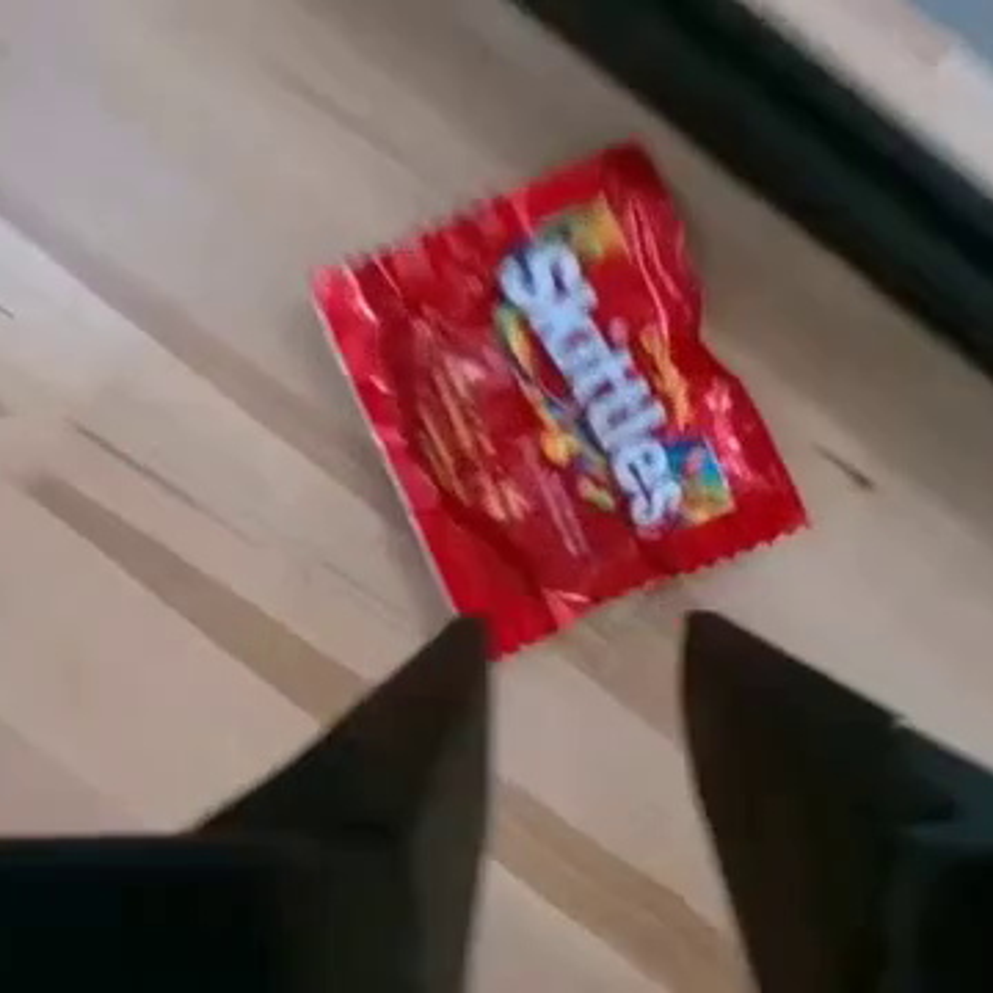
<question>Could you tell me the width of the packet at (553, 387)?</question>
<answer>0.065 m.</answer>
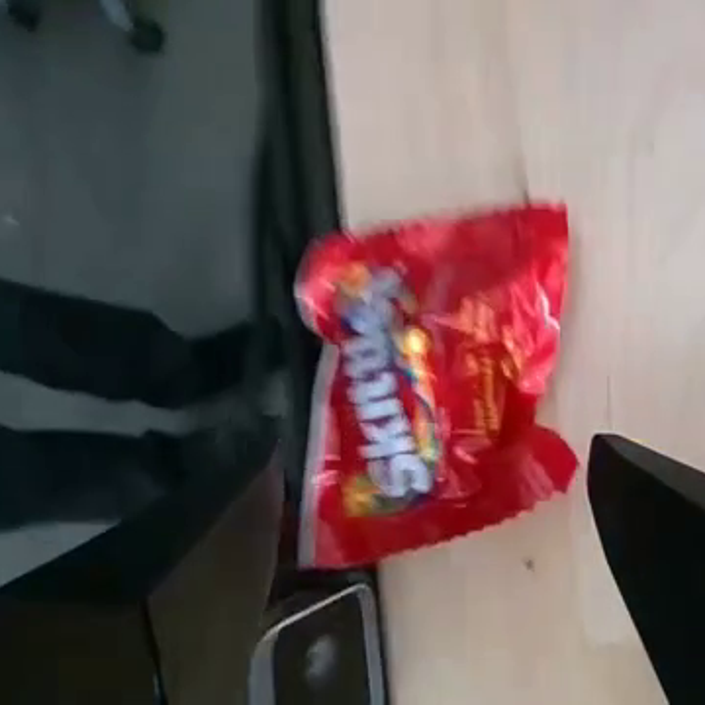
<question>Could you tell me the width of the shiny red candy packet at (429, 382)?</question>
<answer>0.056 m.</answer>
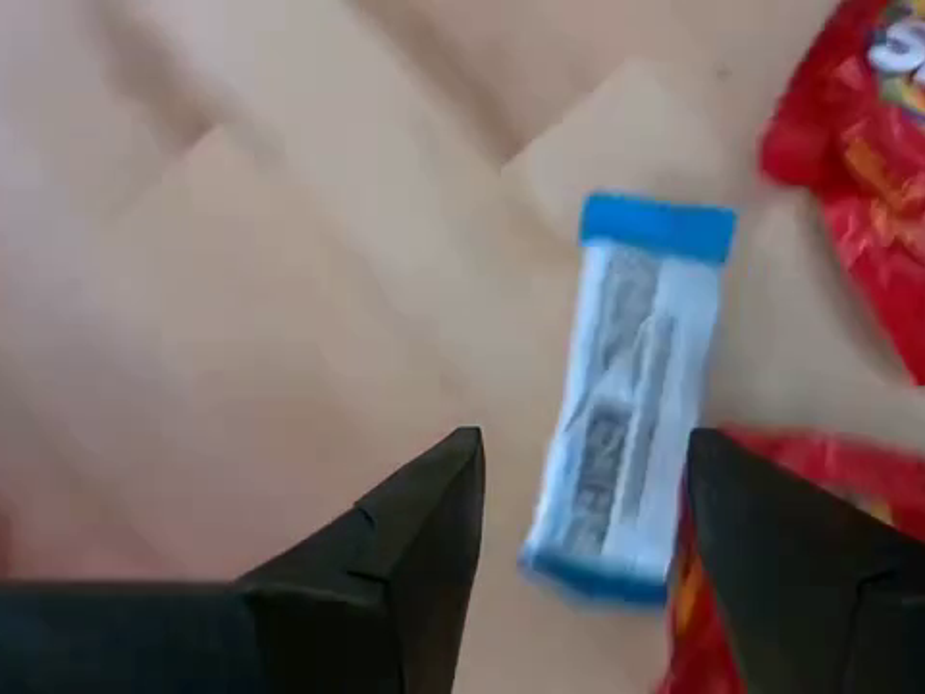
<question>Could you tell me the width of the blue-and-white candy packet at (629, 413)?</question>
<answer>0.030 m.</answer>
